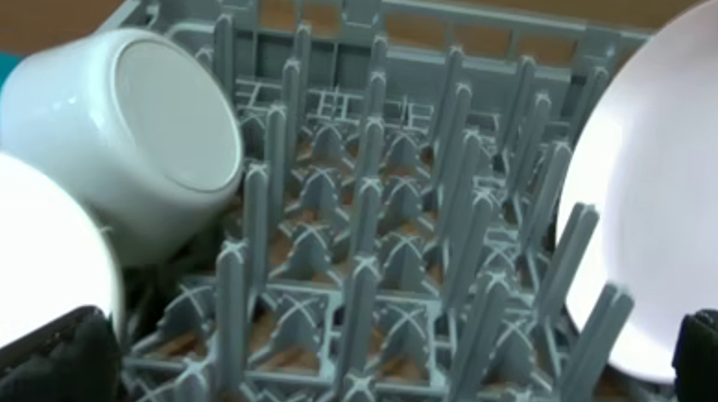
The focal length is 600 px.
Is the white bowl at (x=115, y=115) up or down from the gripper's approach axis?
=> down
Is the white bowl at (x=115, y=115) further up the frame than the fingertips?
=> yes
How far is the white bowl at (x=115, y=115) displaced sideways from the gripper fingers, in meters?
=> left: 0.116 meters
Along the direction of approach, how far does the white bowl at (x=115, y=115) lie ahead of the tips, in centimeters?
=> 15.1 centimeters
